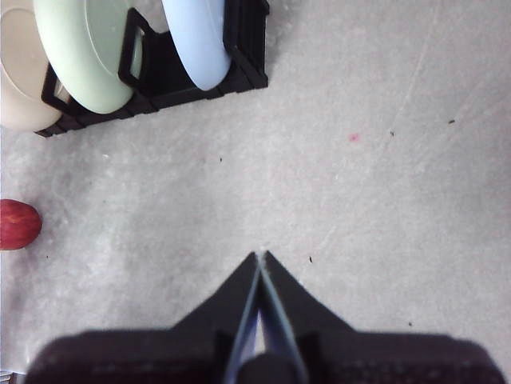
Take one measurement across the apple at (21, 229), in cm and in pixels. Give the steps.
Real span ≈ 6.5 cm
Endpoints: (21, 202), (21, 248)
Span in pixels = 248 - 202 = 46 px
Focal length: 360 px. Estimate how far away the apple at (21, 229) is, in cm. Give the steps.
Depth = focal length × real span / span in pixels = 360 × 6.5 / 46 = 50.9 cm
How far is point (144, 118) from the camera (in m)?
0.507
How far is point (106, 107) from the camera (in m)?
0.439
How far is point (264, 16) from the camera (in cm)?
46.0
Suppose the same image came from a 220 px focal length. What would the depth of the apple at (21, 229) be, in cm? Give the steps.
Depth = focal length × real span / span in pixels = 220 × 6.5 / 46 = 31.1 cm
